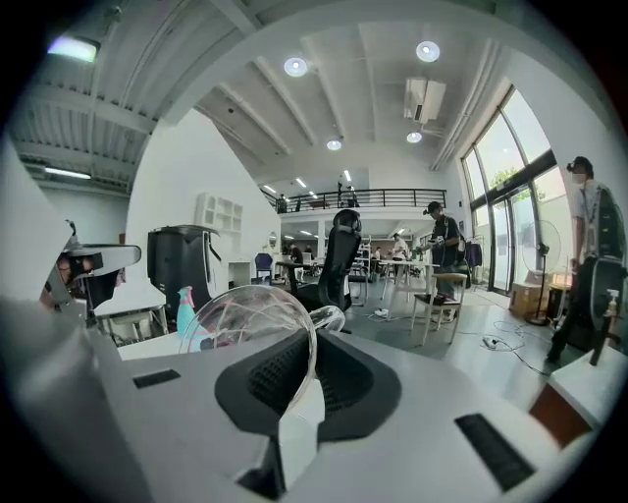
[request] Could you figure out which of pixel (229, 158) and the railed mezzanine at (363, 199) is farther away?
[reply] Looks like the railed mezzanine at (363, 199).
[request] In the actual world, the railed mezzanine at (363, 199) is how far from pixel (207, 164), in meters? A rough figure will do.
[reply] roughly 5.69 m
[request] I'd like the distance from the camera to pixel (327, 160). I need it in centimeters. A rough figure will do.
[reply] It's roughly 622 cm from the lens.
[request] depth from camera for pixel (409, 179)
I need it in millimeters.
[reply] I'd say 5253 mm.
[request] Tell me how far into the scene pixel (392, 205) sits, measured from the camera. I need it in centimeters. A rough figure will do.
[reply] I'd say 558 cm.
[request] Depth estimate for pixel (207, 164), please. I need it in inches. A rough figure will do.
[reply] Looks like 89 in.
